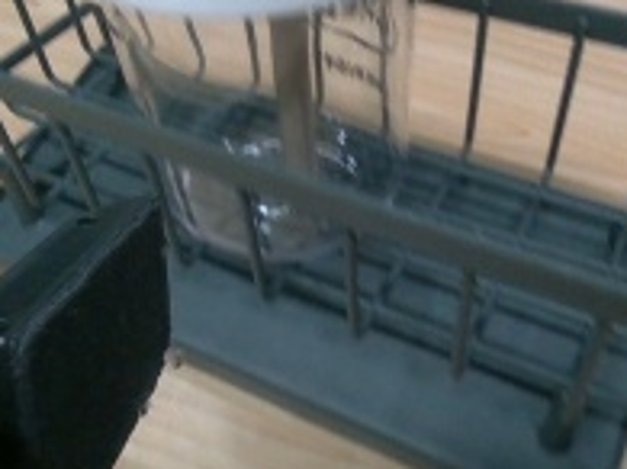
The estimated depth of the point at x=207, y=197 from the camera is 17.4 cm.
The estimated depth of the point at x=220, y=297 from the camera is 22.5 cm.
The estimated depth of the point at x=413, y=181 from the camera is 23.2 cm.
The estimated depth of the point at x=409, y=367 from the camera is 20.2 cm.
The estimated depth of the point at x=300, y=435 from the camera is 21.2 cm.
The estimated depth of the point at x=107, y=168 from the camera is 25.4 cm.
